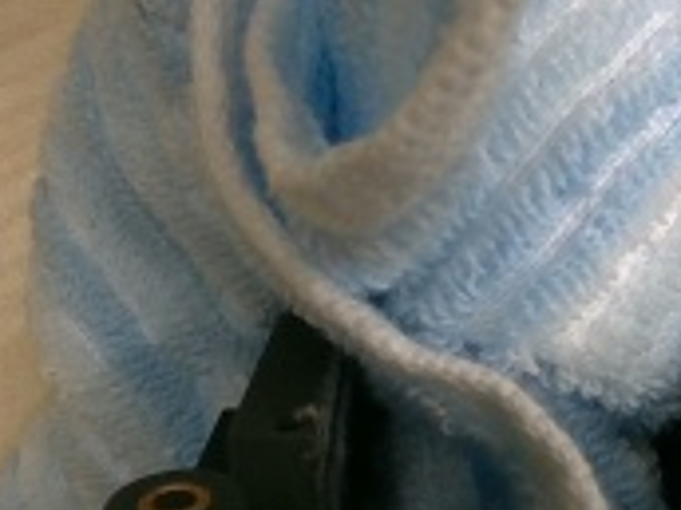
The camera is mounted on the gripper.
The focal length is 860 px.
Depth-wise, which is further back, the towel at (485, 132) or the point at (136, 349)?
point at (136, 349)
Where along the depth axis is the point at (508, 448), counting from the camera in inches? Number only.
3.0
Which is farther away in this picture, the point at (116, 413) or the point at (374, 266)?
point at (116, 413)
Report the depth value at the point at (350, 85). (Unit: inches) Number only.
3.4
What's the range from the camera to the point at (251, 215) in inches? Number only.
3.4
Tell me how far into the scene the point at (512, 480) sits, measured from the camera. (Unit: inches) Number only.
3.0
